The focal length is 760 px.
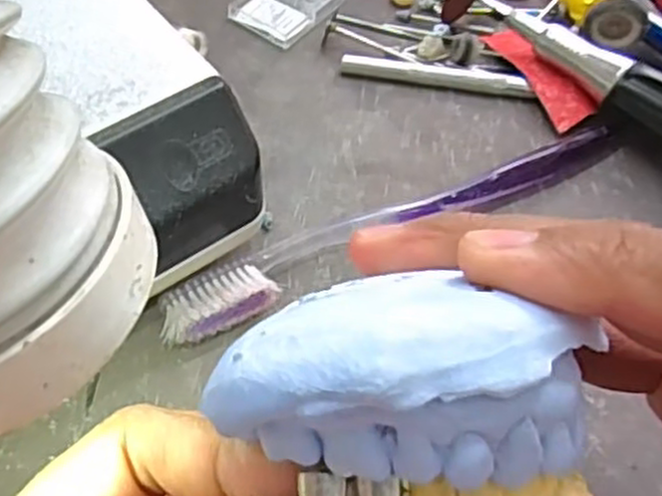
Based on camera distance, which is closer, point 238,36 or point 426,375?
point 426,375

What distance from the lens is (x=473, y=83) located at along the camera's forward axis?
31.9 cm

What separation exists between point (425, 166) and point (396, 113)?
2.9 centimetres

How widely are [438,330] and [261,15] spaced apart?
25.2 cm

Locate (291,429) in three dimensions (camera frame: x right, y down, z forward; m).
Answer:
(-0.007, 0.028, 0.118)

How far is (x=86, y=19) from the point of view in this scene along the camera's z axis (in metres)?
0.23

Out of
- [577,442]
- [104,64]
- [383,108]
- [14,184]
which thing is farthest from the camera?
[383,108]

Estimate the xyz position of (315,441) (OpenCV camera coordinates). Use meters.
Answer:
(-0.003, 0.030, 0.120)

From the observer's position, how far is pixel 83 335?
11.4cm

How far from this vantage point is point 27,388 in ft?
0.36

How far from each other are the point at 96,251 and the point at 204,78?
4.58 inches

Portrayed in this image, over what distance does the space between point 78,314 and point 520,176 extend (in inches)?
8.20

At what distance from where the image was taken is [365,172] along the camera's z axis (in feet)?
0.96

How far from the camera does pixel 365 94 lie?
1.040 feet

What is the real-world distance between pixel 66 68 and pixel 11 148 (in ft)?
0.41

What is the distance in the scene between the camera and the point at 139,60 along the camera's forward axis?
0.730ft

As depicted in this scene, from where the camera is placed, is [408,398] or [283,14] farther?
[283,14]

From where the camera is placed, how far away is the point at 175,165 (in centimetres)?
21.3

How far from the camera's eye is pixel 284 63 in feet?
1.06

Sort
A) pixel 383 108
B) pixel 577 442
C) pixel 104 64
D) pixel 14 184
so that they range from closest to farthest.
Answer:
pixel 14 184 < pixel 577 442 < pixel 104 64 < pixel 383 108

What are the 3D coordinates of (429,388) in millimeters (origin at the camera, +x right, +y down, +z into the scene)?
(13, 20, 110)

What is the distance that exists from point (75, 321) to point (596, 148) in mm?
242

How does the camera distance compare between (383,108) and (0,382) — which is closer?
(0,382)
